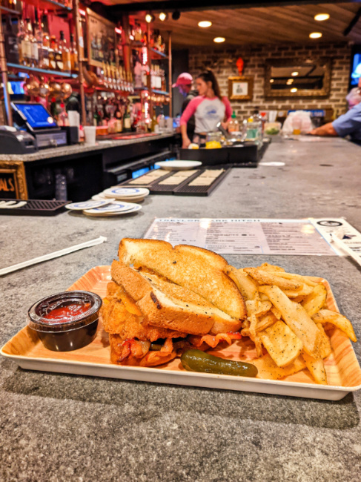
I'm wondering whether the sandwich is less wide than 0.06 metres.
No.
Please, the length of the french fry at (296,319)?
It measures roughly 0.079 metres.
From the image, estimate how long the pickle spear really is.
Roughly 0.064 metres at its longest.
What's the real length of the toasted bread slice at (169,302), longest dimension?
It's 0.118 metres long.
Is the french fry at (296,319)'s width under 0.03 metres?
Yes.
